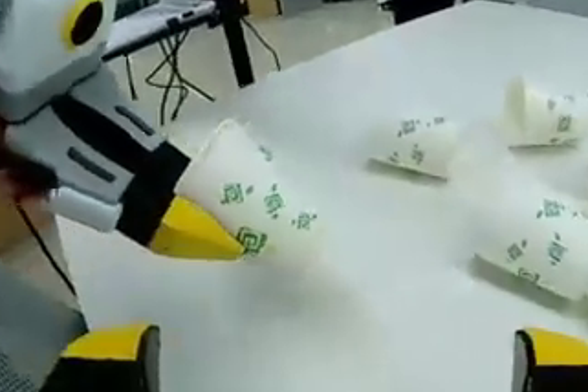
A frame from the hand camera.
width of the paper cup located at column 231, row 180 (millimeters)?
43
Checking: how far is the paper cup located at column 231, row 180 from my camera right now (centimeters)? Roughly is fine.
19
